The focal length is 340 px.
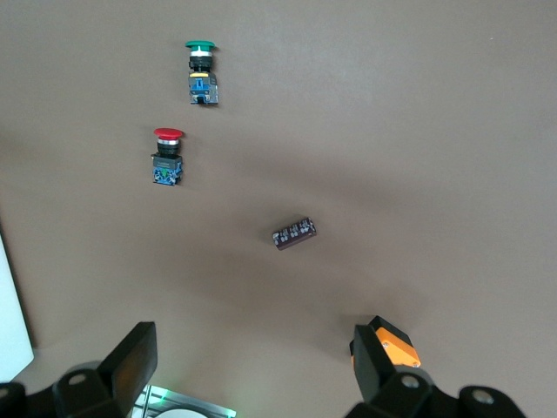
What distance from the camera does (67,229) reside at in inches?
21.86

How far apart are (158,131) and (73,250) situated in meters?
0.273

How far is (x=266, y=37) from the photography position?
447 millimetres

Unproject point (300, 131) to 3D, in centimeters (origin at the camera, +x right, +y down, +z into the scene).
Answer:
(2.8, -11.2, 48.1)

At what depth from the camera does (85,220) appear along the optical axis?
549 mm

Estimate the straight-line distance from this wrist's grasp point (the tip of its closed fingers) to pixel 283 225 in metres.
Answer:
0.364

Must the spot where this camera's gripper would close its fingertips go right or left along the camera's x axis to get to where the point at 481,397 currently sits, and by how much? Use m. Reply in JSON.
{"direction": "right", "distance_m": 0.068}

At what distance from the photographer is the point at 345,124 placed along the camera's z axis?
0.474m

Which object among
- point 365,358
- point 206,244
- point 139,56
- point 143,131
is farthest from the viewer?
point 206,244

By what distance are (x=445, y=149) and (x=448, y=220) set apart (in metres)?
0.108

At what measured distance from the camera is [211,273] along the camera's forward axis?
56.0cm

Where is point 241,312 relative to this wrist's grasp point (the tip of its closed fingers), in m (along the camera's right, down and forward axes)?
(-0.057, 0.115, 0.415)

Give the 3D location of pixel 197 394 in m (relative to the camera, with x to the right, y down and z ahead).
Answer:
(-0.159, 0.354, 0.642)

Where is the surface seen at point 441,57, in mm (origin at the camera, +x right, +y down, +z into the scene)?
(212, -201, 439)

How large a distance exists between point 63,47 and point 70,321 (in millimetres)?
463

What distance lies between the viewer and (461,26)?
427 mm

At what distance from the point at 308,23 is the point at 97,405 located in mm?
464

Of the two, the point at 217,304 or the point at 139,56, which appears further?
the point at 217,304

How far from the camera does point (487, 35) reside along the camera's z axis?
1.402 feet

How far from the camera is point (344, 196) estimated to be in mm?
505

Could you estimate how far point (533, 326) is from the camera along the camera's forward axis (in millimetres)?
547

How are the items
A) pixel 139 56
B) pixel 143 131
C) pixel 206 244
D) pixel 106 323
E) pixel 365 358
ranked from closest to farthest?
1. pixel 365 358
2. pixel 139 56
3. pixel 143 131
4. pixel 206 244
5. pixel 106 323

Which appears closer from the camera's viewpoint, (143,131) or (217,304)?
(143,131)

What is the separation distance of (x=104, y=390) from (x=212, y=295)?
0.474 m

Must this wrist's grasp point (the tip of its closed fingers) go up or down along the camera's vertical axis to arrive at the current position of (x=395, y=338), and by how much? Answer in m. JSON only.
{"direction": "down", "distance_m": 0.141}

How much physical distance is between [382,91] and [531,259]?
13.66 inches

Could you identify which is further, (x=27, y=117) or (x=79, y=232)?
(x=79, y=232)
